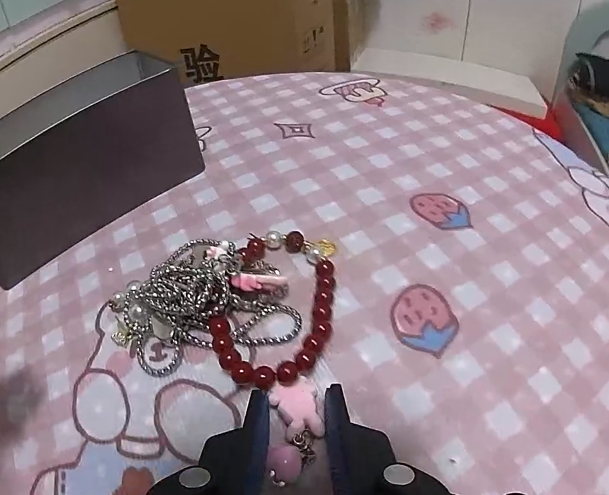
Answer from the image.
Work out how far the surface at (21, 465) is from the camera's viewpoint.
A: 26 mm B: 106 mm C: 53 mm D: 13 mm
B
Quick one: depth of the surface at (523, 338)?
A: 73 mm B: 246 mm C: 135 mm
C
How far apart are the surface at (28, 27) and the surface at (362, 46) in real space, point to point?
A: 1089 mm B: 1617 mm
A
Of the surface at (212, 103) and the surface at (362, 46), which sits deeper in the scene?
A: the surface at (212, 103) B: the surface at (362, 46)
B
i need the depth for the surface at (28, 27)
A: 645 mm B: 1393 mm
A
Estimate how far the surface at (196, 75) lies from the surface at (523, 338) in the physical scene.
A: 532 mm B: 303 mm C: 934 mm
C
